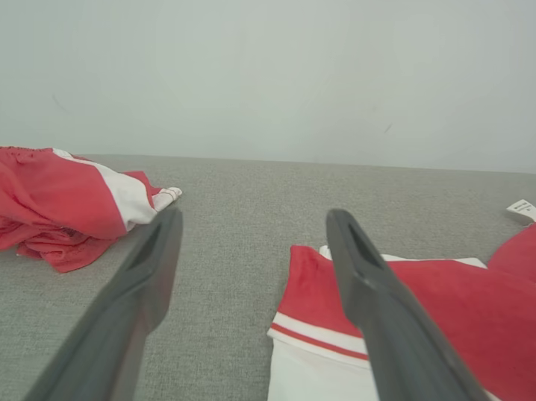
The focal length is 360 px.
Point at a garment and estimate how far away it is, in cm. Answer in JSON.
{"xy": [36, 200], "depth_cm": 26.7}
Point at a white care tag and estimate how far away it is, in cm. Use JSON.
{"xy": [520, 207], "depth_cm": 37.0}
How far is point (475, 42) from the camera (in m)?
0.57
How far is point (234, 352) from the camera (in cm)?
22.1
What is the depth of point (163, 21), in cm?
55.9
